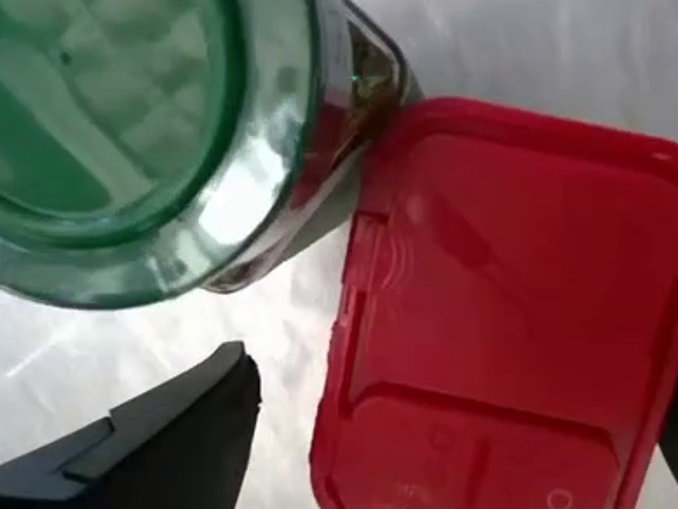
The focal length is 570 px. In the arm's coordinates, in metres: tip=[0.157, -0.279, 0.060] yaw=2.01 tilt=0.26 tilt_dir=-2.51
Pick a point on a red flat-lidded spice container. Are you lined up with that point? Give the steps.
Red flat-lidded spice container: pixel (515, 356)
Where the gripper would land: (451, 372)
Error right in the picture ≈ 0.008 m
Error up in the picture ≈ 0.010 m
Picture right, in the arm's axes = (cos(yaw), sin(yaw)) = (cos(2.01), sin(2.01)) = (-0.425, 0.905)
Picture up, in the arm's axes = (-sin(yaw), cos(yaw)) = (-0.905, -0.425)
Move = error right × picture right + error up × picture up = 0.008 × (-0.425, 0.905) + 0.010 × (-0.905, -0.425) = (-0.012, 0.003) m
New position = tip + move = (0.157, -0.279) + (-0.012, 0.003) = (0.145, -0.276) m
Length of the move = √((-0.012)² + 0.003²) = 0.012 m
Lined up (within 0.02 m)? 0.012 < 0.02, so yes
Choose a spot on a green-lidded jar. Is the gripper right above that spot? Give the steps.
Green-lidded jar: pixel (81, 112)
Where the gripper would land: (451, 372)
Error right in the picture ≈ -0.035 m
Error up in the picture ≈ 0.039 m
Picture right, in the arm's axes = (cos(yaw), sin(yaw)) = (cos(2.01), sin(2.01)) = (-0.425, 0.905)
Picture up, in the arm's axes = (-sin(yaw), cos(yaw)) = (-0.905, -0.425)
Move = error right × picture right + error up × picture up = -0.035 × (-0.425, 0.905) + 0.039 × (-0.905, -0.425) = (-0.020, -0.048) m
New position = tip + move = (0.157, -0.279) + (-0.020, -0.048) = (0.137, -0.327) m
Length of the move = √((-0.020)² + (-0.048)²) = 0.052 m
Lined up (within 0.02 m)? 0.052 ≥ 0.02, so no
